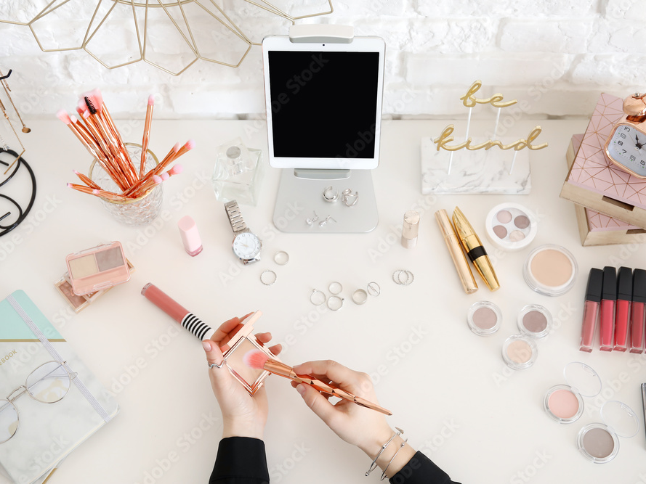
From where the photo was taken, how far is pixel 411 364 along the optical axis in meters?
1.00

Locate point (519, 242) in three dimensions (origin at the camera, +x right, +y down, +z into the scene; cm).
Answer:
(37, 0, 109)

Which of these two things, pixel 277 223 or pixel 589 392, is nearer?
pixel 589 392

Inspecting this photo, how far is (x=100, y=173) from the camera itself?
114 cm

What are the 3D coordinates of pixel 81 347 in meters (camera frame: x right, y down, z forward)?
(-0.43, 0.19, 1.02)

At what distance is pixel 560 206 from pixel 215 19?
0.77 metres

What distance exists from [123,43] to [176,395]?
693 millimetres

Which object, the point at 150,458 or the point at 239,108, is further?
the point at 239,108

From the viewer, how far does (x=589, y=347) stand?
99 cm

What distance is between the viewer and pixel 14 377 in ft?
3.20

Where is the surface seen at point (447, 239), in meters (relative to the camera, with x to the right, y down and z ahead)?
(0.24, 0.00, 1.10)

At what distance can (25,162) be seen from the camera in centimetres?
122

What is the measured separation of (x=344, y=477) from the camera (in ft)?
2.99

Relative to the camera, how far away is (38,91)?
1253 mm

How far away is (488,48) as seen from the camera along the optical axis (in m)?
1.14

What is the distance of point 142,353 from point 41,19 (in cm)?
67

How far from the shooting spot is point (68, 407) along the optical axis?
0.95m

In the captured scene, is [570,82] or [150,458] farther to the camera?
[570,82]

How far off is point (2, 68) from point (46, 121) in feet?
0.44

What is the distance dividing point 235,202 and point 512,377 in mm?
608

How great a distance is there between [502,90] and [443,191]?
0.26 meters
